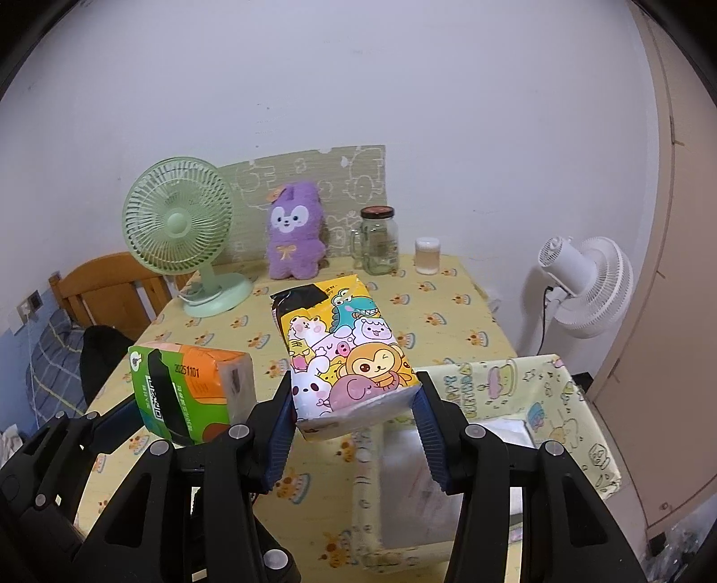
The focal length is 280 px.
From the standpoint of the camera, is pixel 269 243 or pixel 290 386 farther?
pixel 269 243

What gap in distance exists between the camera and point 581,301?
1.718 feet

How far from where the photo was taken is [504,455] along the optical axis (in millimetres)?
61

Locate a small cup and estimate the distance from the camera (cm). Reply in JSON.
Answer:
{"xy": [428, 255], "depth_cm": 57.2}

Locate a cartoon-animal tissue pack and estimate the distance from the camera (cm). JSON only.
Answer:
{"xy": [345, 354], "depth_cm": 10.9}

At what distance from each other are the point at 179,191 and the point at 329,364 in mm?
436

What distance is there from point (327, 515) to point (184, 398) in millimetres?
195

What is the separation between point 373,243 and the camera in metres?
0.567

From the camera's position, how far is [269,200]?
1.942ft

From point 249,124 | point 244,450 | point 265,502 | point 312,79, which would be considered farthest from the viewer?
point 249,124

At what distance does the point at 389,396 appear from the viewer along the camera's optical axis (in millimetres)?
98

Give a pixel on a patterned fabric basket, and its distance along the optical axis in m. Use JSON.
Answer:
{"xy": [551, 390], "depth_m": 0.210}

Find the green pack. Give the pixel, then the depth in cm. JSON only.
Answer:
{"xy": [188, 386], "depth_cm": 9.4}

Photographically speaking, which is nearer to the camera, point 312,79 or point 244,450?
point 244,450

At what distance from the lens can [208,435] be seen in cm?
9.6

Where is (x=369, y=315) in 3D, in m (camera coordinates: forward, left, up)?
(0.123, -0.006, -0.003)

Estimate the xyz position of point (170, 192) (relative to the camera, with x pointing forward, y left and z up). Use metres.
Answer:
(0.351, 0.306, 0.192)

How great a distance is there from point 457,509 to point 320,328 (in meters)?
0.189

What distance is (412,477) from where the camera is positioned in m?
0.208

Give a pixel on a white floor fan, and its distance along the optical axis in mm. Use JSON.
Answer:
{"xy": [587, 286], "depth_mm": 509}

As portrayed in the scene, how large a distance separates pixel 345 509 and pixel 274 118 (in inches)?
28.50

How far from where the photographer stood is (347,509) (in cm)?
20.9
